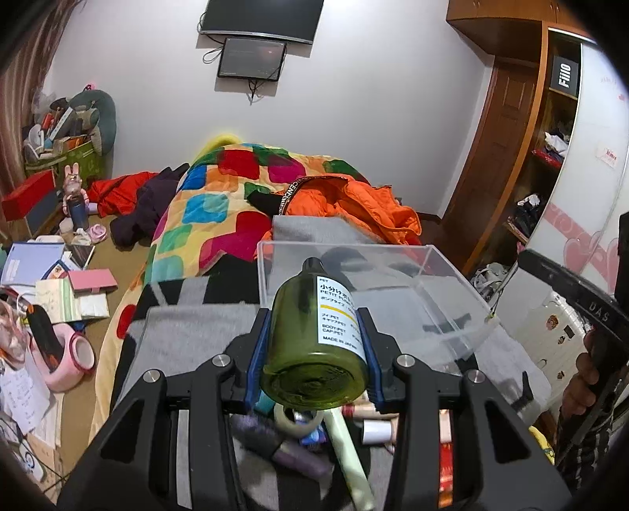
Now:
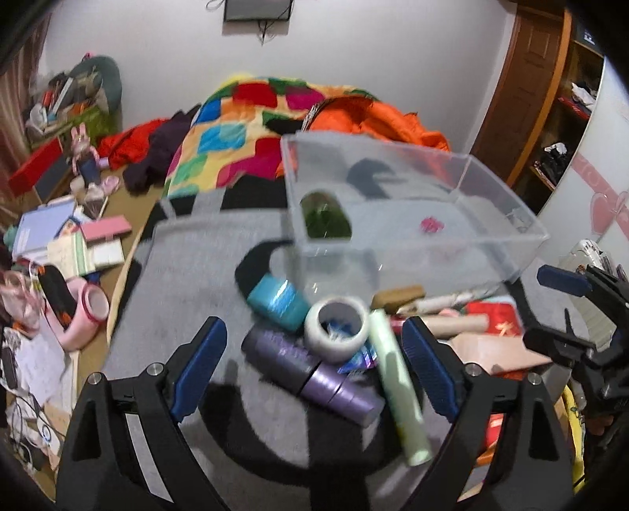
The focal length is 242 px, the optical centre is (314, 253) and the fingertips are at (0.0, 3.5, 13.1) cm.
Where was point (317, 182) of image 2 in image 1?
[289, 276]
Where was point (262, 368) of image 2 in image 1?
[241, 440]
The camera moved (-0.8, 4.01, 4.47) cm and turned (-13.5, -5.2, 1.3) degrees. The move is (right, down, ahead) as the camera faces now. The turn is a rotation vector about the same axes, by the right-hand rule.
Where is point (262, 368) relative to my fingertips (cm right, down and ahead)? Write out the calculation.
Same point in image 1: (241, 440)
Lens distortion: too large to triangulate
Depth ≈ 13.0 cm
Right of the camera ≈ -3.1 cm
Down from the camera ≈ 6.8 cm
Offset = (right, down, depth) - fingertips = (-3.1, 6.8, 13.0) - (0.0, 3.5, 13.1) = (-3.1, 3.3, -0.1) cm
Would the fingertips close on that exact spot? no
